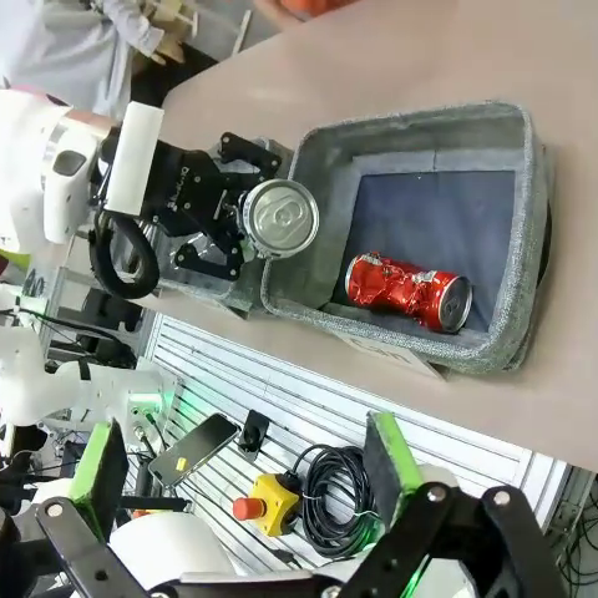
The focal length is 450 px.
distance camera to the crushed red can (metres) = 0.37
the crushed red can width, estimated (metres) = 0.04
